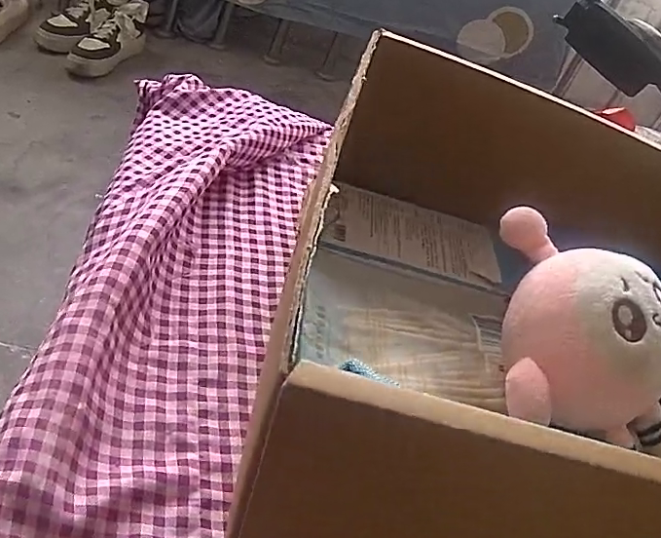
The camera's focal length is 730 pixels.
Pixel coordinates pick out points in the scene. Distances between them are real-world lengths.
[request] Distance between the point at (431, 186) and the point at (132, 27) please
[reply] around 136.6 cm
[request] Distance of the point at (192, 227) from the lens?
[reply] around 40.4 cm
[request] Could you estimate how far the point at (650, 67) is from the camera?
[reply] around 125.0 cm
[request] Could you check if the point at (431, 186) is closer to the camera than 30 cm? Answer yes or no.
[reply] no
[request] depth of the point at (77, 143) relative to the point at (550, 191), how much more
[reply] around 89.0 cm
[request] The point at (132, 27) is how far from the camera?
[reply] around 159.1 cm
